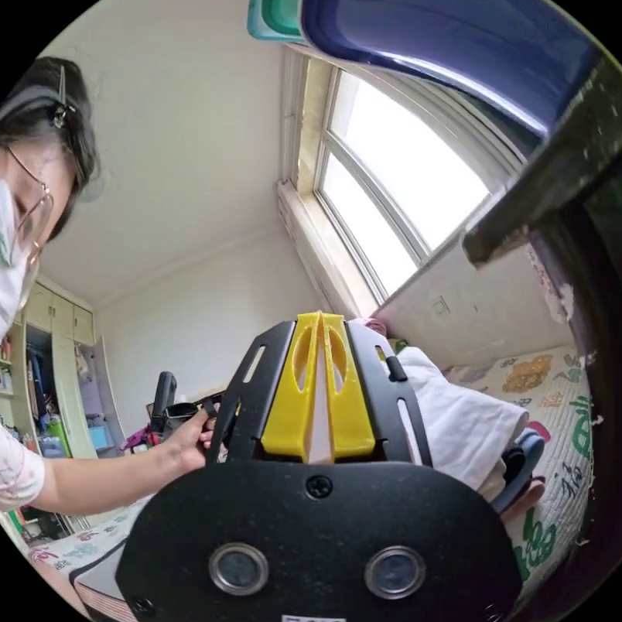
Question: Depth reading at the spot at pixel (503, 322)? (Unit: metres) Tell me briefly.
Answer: About 0.97 m from the camera.

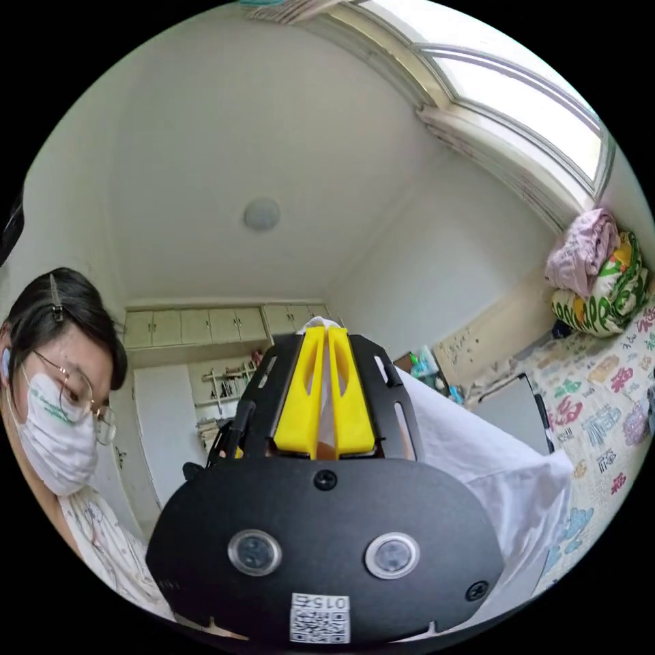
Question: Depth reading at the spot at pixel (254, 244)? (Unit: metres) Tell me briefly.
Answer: About 2.94 m from the camera.

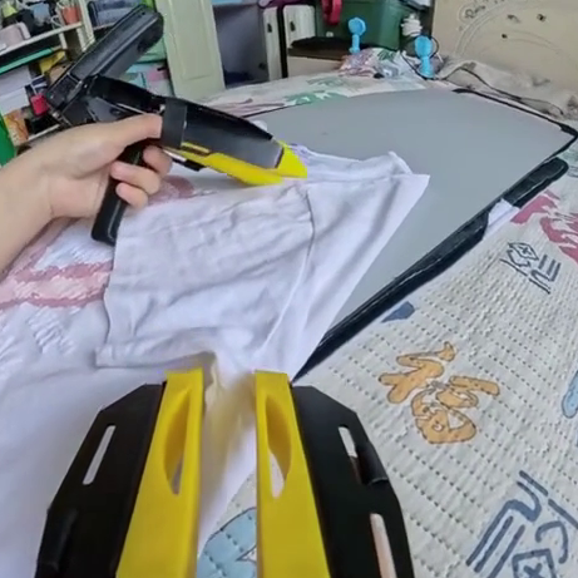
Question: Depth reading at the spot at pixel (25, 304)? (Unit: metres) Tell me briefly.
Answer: About 0.36 m from the camera.

